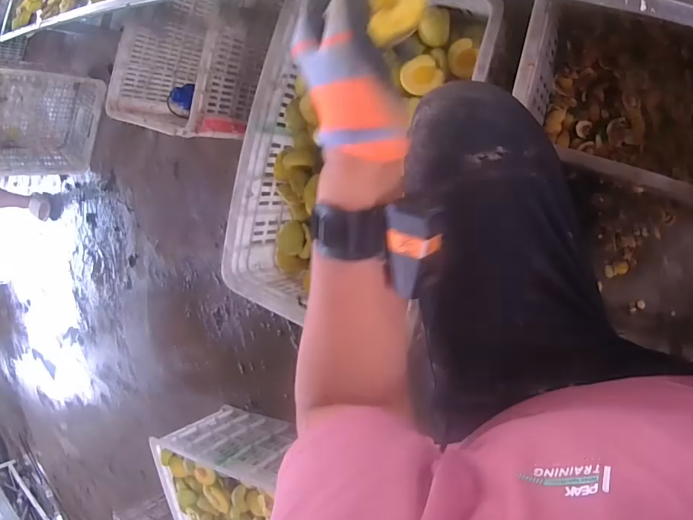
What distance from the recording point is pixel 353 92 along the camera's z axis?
256 mm

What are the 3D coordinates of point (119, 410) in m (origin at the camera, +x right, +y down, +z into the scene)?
(-0.986, 0.623, 1.697)

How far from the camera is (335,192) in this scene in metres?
0.286

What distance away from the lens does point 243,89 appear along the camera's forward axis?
0.891 metres

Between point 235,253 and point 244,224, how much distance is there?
0.053 meters

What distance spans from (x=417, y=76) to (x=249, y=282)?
1.428ft

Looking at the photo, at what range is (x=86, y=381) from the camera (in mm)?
1793

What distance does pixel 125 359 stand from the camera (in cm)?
157.6

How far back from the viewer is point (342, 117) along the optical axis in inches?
10.49

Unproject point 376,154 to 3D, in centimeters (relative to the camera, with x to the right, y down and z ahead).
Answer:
(1.7, -6.5, 27.6)

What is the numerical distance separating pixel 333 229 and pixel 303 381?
0.133 m

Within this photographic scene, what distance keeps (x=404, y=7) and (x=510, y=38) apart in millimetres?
440

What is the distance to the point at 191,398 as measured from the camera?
55.17 inches

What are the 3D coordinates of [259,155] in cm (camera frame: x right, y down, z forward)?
(-15.0, -17.1, 74.3)

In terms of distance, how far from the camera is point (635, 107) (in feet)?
1.821

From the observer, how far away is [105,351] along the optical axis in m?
1.639

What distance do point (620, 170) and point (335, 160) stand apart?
0.353m
